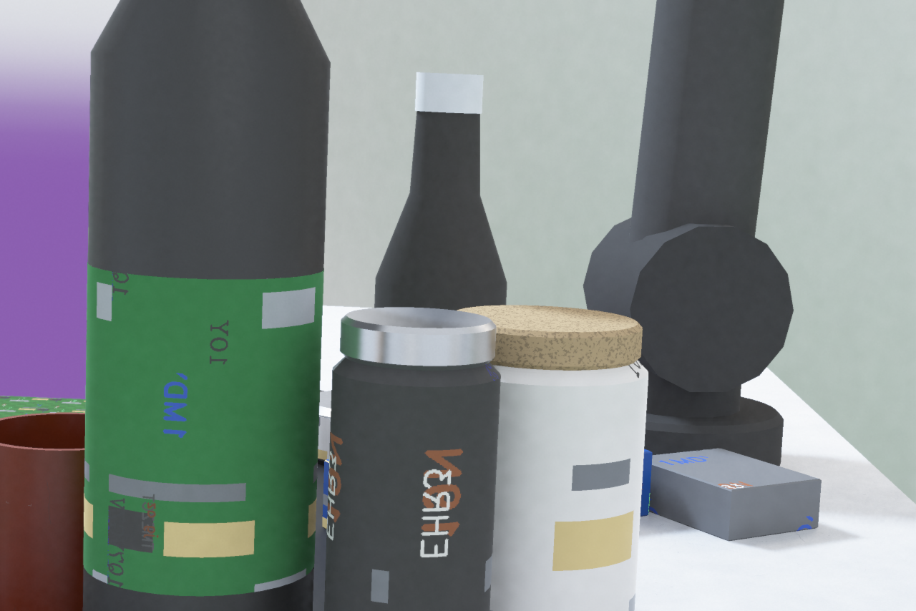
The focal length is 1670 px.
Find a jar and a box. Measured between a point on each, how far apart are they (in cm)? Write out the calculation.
Jar: at (567, 458), depth ≈ 63.7 cm
Box: at (732, 494), depth ≈ 85.7 cm
Difference across the image ≈ 10.7 cm
Depth difference = 85.7 − 63.7 = 22.0 cm
Total distance = √(difference across the image² + depth difference²) = √(10.7² + 22.0²) = 24.5 cm
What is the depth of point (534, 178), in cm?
509.3
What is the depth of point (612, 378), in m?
0.643
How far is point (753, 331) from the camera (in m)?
0.986
